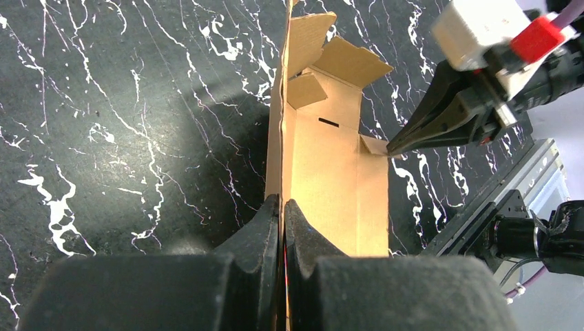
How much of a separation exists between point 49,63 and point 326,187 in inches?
10.16

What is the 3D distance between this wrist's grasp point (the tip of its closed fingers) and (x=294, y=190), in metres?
0.151

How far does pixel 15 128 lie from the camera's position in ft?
0.677

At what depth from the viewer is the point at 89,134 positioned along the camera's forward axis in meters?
0.227

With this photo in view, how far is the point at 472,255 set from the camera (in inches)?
17.26

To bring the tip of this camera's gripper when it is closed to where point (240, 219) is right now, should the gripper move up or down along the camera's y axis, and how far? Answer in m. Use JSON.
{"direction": "down", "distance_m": 0.030}

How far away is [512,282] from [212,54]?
573 mm

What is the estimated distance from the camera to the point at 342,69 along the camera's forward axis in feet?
1.086

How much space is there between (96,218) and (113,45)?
0.139 m

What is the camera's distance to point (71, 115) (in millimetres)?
223

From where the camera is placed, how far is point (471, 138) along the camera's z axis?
0.288m

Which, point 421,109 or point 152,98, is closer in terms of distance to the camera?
point 152,98

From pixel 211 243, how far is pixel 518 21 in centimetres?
27.4

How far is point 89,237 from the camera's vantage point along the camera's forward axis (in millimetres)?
221

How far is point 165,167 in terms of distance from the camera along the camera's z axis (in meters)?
0.251

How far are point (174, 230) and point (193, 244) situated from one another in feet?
0.065

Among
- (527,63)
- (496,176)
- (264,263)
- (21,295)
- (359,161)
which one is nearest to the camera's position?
(264,263)

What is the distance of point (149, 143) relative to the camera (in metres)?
0.247

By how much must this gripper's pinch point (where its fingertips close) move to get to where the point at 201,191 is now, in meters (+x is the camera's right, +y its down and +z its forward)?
(-0.073, 0.003, 0.114)

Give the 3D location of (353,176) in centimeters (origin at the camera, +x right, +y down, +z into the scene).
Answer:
(7.5, 0.9, 33.2)

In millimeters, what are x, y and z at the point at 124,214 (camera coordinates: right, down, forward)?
(-127, 37, 233)

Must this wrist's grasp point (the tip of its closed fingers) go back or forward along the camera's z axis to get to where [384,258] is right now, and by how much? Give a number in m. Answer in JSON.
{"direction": "back", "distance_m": 0.116}

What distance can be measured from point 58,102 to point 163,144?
7.9cm

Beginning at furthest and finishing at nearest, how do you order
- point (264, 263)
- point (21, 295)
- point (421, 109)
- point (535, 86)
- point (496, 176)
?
point (496, 176)
point (421, 109)
point (535, 86)
point (21, 295)
point (264, 263)

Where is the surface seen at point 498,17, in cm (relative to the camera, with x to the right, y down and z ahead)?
(12.9, -9.2, 17.9)

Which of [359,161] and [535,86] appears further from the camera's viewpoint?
[359,161]
